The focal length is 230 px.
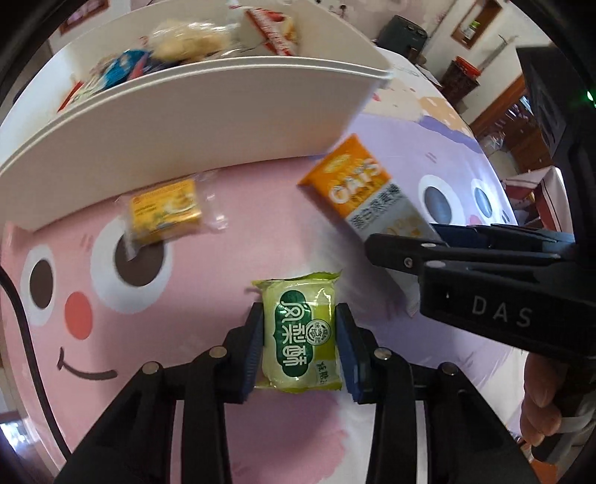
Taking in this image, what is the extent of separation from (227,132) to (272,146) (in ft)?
0.114

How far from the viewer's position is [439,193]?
0.186 m

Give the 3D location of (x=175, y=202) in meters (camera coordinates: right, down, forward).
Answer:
(-0.069, -0.028, 0.116)

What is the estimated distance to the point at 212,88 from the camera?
75mm

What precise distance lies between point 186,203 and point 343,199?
0.310 ft

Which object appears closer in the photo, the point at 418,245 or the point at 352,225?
the point at 418,245

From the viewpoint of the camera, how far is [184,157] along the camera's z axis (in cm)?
11.6

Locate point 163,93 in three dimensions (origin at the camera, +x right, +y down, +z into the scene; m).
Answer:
(-0.055, -0.066, 0.066)

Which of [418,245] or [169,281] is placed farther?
[169,281]

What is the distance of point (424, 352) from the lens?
0.462 feet

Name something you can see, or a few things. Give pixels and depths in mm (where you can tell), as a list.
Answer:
- black cable [22,317]
- small yellow packet [164,210]: 113 mm
- green snack packet [300,335]: 110 mm
- oat bar [358,182]: 134 mm
- white bin [224,75]: 69 mm

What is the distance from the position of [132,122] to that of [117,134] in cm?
1.2

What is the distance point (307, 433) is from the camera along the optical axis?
11.2 cm

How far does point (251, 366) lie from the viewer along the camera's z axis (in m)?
0.081

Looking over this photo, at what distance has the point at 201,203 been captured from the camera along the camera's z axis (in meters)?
0.136

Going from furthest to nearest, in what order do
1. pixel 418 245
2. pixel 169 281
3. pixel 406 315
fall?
pixel 406 315 → pixel 169 281 → pixel 418 245

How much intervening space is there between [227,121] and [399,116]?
0.208 meters

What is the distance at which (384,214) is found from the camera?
132mm
